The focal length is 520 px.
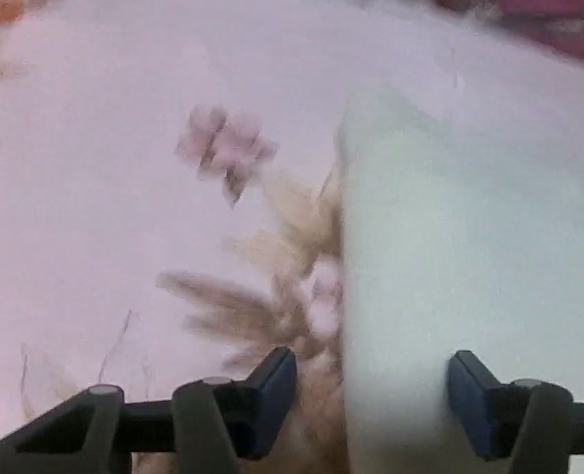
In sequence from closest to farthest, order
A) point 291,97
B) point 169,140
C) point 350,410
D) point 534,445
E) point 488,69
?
point 534,445 → point 350,410 → point 169,140 → point 291,97 → point 488,69

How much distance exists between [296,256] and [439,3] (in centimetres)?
124.1

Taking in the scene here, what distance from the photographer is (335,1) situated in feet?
1.358

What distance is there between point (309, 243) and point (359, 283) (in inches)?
1.52

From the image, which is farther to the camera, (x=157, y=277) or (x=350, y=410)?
(x=157, y=277)

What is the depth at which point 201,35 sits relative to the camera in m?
0.327

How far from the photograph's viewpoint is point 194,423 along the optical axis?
0.090m

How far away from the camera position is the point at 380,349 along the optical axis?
0.182m

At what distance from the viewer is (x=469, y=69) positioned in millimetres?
386

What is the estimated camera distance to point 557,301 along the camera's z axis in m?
0.221

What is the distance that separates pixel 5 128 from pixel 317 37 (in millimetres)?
225

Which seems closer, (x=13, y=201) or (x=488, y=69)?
(x=13, y=201)

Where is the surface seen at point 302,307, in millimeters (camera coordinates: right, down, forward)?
(4, 28, 207)

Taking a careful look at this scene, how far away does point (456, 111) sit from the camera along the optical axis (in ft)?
1.101

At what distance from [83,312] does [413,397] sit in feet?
0.411

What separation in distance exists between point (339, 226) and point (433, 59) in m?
0.214

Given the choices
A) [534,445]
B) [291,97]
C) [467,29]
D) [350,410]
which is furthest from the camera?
[467,29]

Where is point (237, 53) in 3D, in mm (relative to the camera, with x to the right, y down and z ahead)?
(-38, -118, 320)

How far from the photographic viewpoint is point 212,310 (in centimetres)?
19.7

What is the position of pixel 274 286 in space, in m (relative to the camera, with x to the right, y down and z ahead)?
(-0.007, 0.020, 0.211)

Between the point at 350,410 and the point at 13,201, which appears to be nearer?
the point at 350,410

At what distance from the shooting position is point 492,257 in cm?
22.8

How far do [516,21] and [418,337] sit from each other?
1220mm
